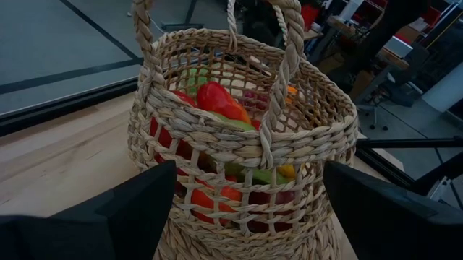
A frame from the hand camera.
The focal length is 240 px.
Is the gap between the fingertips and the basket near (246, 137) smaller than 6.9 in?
yes
